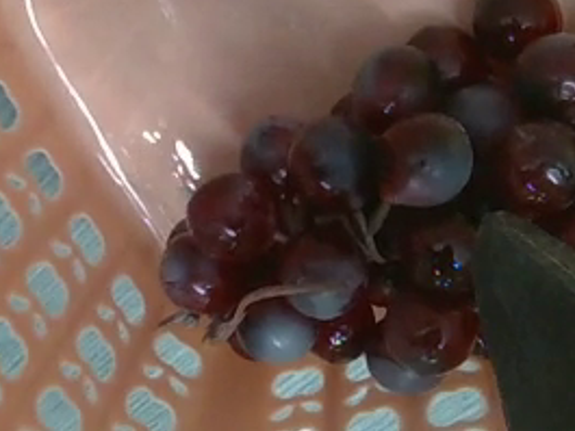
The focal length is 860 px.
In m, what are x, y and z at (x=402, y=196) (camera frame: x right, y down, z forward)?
(0.024, -0.004, 0.182)

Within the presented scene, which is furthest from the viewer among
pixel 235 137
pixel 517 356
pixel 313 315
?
pixel 235 137

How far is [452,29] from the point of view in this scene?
20.8 centimetres

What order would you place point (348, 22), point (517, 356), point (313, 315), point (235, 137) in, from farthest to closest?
point (235, 137), point (348, 22), point (313, 315), point (517, 356)

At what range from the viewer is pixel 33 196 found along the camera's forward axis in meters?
0.222

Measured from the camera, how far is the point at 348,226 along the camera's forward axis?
0.190 metres

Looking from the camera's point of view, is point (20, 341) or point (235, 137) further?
point (235, 137)

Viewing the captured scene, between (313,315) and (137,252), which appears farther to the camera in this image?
(137,252)

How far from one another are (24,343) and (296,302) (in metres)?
0.068

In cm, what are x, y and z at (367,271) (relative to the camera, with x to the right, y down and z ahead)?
(1.7, 1.2, 19.1)

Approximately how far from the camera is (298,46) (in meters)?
0.227

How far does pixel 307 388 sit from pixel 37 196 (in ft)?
0.288

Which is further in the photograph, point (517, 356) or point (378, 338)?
point (378, 338)

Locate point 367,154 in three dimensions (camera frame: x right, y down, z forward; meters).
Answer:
(0.017, -0.013, 0.185)

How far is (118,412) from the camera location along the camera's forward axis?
220 mm

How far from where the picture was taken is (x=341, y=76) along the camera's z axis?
0.749 ft

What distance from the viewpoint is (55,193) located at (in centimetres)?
23.0

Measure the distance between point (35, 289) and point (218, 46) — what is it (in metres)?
0.080

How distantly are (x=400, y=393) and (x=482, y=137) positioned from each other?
63mm

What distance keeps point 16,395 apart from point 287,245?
0.236 feet

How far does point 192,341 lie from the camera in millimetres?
247

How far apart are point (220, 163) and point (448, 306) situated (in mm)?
89

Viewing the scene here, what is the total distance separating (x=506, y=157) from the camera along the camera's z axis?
0.183 meters
